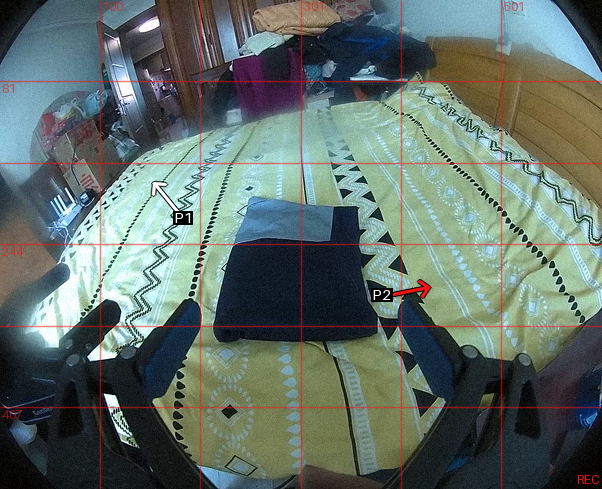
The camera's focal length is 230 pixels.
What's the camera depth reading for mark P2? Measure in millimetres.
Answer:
339 mm
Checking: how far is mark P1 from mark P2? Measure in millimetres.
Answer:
934 mm
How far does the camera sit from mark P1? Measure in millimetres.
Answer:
758 mm
